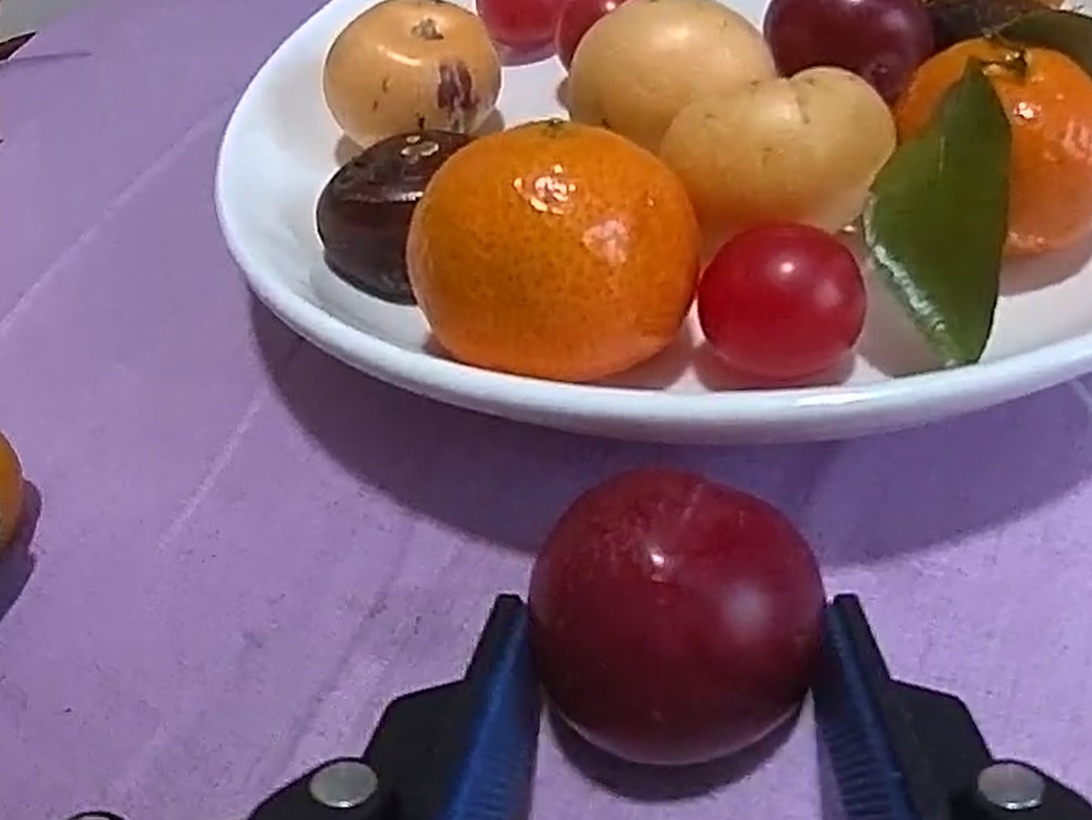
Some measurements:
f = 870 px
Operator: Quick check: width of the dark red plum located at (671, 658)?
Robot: 3.8 cm.
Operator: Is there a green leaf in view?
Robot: Yes, a green leaf is visible.
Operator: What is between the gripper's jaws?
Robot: A round, dark red fruit.
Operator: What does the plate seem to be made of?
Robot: It looks like glazed ceramic, though it could be smooth plastic.
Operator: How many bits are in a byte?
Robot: Eight bits.
